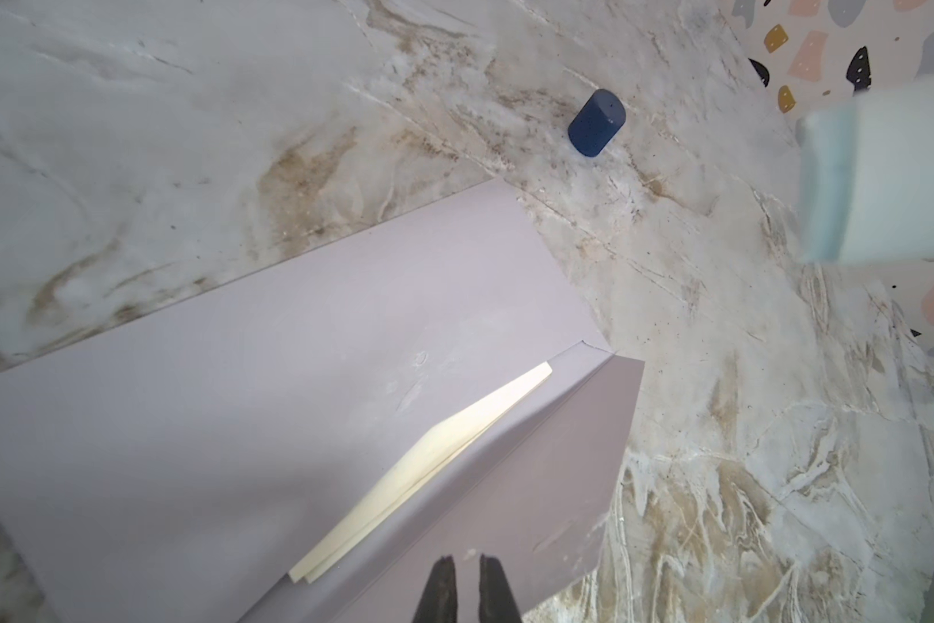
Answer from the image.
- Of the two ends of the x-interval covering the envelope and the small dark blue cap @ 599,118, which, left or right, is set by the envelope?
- Left
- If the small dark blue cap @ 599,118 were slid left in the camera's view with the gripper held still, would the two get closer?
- Yes
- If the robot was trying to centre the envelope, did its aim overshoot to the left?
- No
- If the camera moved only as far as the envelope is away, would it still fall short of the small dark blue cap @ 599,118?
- Yes
